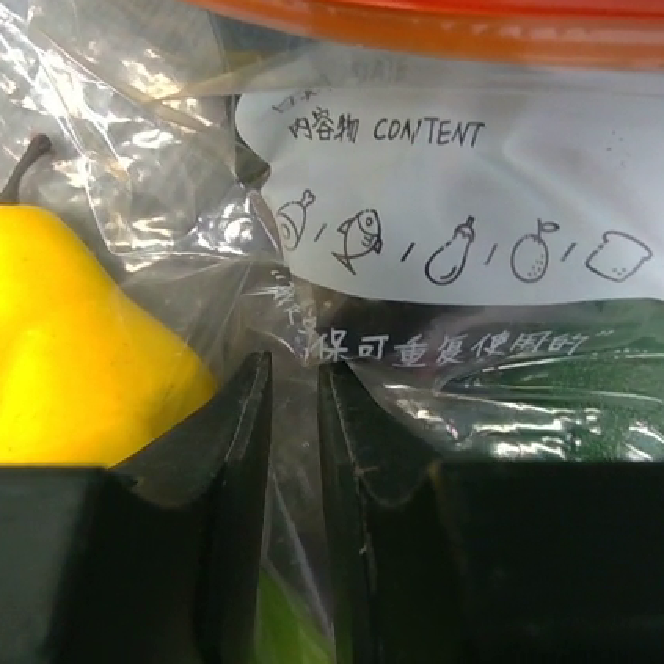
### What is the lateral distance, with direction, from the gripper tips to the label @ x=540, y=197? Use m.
0.046 m right

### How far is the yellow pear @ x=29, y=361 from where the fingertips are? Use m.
0.059 m

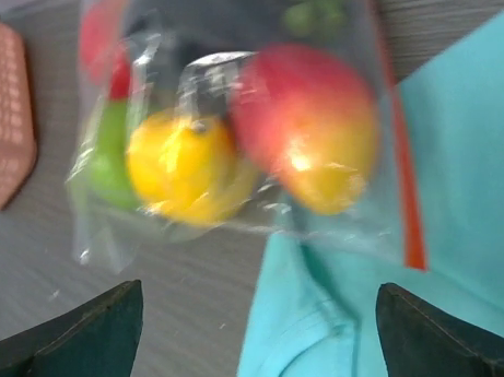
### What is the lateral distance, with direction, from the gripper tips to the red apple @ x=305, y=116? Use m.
0.019 m right

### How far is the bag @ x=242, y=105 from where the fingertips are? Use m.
0.094 m

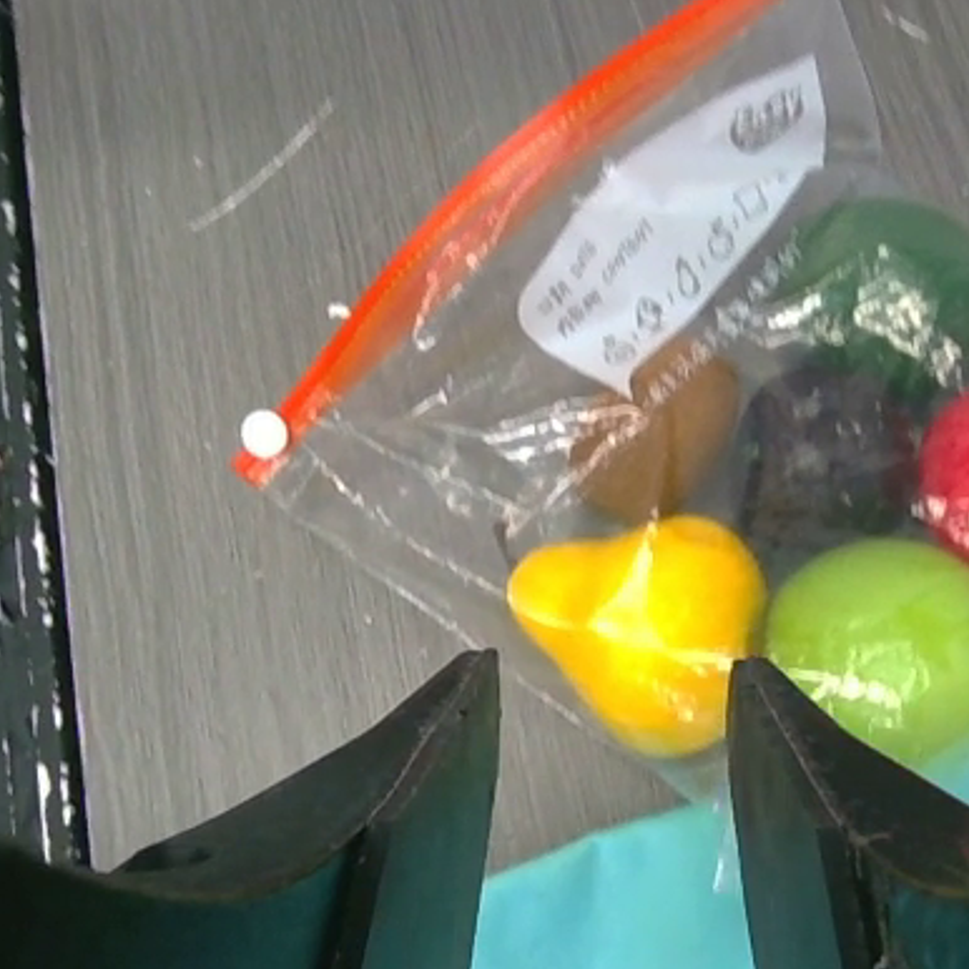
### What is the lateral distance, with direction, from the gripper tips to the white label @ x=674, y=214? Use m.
0.019 m right

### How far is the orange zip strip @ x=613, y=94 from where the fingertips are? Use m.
0.221 m

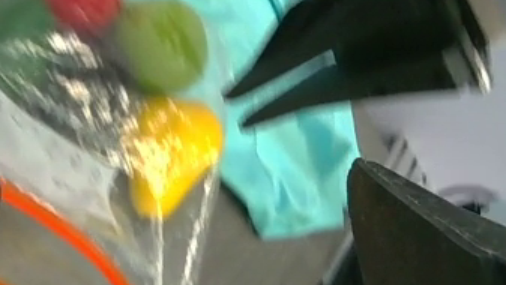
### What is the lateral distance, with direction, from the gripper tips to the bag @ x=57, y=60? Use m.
0.072 m left

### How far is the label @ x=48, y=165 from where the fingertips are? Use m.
0.187 m

